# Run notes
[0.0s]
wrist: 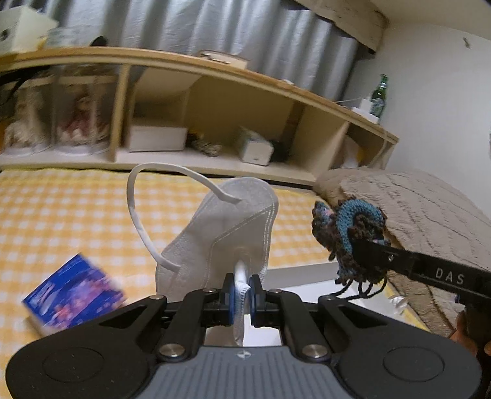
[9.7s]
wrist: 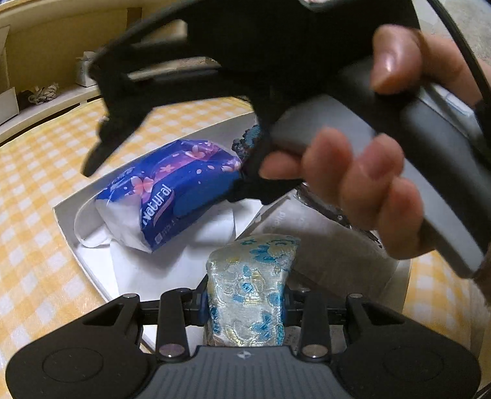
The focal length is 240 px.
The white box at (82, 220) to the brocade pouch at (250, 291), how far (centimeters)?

18.7

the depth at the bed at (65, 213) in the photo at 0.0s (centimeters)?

37.5

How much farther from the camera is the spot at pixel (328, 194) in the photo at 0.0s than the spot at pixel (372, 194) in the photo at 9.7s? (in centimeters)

68.8

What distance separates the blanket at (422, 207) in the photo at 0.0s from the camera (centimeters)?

53.8

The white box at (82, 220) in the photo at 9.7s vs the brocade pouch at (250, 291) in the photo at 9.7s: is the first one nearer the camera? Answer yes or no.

No

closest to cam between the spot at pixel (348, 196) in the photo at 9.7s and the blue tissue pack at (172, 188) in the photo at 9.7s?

spot at pixel (348, 196) in the photo at 9.7s

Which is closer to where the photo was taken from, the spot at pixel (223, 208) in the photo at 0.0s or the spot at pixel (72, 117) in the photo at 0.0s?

spot at pixel (223, 208) in the photo at 0.0s

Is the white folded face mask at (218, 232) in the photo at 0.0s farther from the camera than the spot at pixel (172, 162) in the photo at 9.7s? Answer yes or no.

No

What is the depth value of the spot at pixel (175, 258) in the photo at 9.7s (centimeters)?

20.2

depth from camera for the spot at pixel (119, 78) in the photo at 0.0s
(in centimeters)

45.4

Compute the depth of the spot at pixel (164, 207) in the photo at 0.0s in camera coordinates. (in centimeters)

49.9

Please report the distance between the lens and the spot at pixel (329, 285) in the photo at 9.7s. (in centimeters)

17.9

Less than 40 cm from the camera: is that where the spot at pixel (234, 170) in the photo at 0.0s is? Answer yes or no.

No

